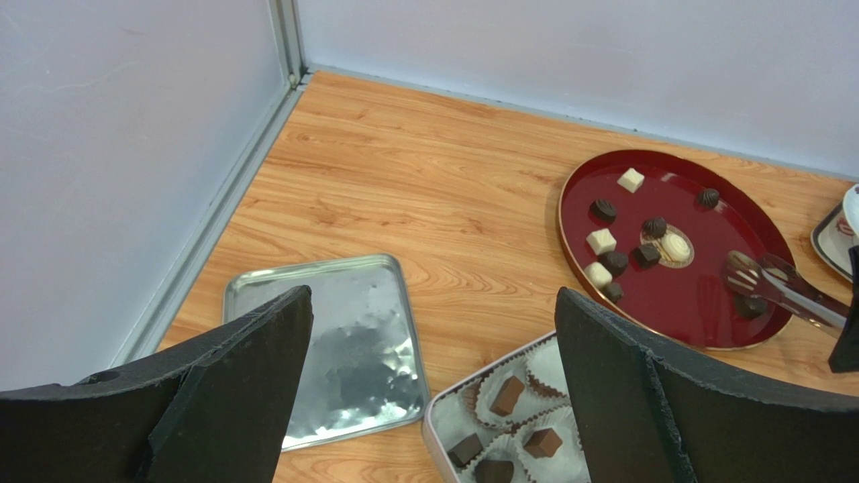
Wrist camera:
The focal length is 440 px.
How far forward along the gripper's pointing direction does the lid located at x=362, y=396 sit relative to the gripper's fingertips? 2.9 in
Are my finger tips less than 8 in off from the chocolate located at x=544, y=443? No
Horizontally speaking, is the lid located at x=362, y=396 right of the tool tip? No
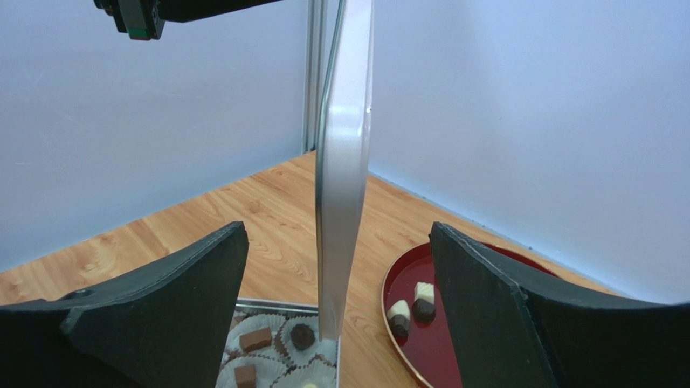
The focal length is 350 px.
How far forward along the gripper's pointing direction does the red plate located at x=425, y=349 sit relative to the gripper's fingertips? 1.6 in
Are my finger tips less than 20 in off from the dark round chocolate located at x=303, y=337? Yes
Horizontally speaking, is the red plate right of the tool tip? Yes
